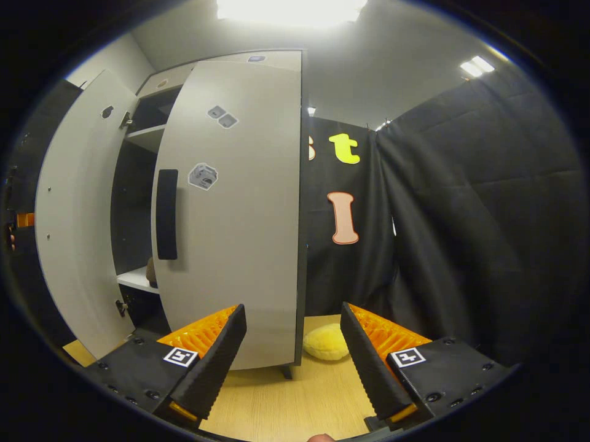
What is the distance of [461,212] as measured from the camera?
0.60 metres

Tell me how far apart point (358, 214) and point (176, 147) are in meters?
1.02

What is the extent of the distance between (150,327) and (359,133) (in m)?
1.67

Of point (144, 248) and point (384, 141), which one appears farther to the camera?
point (384, 141)

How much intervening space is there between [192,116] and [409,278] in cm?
113.2

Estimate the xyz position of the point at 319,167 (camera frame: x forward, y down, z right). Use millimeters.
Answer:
(1149, -369, 150)

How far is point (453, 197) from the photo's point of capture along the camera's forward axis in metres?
0.64

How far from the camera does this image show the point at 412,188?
0.91 meters

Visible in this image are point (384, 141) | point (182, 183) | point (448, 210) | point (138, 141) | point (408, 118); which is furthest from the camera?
point (384, 141)

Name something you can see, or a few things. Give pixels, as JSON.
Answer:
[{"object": "counter", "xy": [294, 398]}]

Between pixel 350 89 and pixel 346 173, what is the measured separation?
73.4cm

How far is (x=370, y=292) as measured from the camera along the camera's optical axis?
1.05 meters

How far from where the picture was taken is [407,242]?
0.91 m

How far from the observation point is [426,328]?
2.127 ft

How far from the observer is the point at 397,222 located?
1.02 metres

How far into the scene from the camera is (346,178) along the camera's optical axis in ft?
3.77

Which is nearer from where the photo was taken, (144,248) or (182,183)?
(182,183)

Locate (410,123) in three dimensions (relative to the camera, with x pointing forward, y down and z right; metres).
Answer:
(0.888, -0.660, 0.680)
